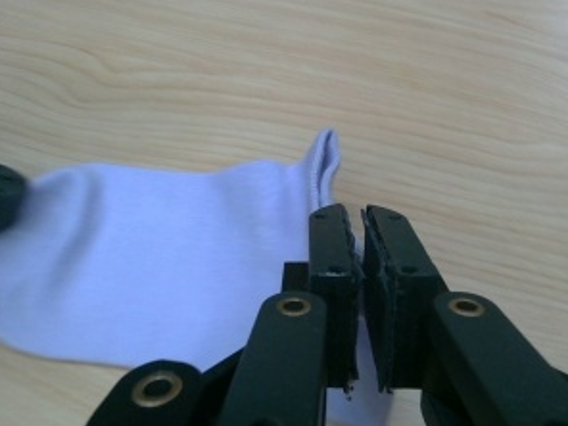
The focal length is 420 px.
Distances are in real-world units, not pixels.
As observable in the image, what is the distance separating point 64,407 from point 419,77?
0.20 meters

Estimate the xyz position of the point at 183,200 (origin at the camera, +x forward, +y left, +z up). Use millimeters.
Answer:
(179, 42, 5)

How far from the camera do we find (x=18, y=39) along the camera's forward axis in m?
0.26

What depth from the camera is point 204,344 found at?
0.14 metres

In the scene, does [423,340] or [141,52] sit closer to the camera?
[423,340]

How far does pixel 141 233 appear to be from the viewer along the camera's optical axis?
0.567 feet

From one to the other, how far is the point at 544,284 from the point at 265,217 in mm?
106

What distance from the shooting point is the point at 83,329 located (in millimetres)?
155

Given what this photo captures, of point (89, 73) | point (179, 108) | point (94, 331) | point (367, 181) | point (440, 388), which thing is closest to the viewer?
point (440, 388)

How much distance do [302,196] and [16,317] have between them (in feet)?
0.37

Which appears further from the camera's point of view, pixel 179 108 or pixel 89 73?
pixel 89 73

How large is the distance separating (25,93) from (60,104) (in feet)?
0.08

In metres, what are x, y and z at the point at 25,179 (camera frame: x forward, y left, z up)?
(0.180, 0.106, 0.014)

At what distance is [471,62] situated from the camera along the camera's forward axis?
210mm

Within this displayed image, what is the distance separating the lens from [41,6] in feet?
0.91

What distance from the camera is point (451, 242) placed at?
157 mm

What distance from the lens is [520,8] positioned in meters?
0.23

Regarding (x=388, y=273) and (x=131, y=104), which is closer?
(x=388, y=273)

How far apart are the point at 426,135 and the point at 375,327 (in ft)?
0.41

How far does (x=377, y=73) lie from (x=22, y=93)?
7.40 inches

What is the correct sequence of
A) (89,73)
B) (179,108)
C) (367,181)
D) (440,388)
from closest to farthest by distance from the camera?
1. (440,388)
2. (367,181)
3. (179,108)
4. (89,73)

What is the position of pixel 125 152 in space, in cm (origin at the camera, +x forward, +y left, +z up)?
(20.1, 7.3, 2.8)

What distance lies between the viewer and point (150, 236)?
0.563 feet
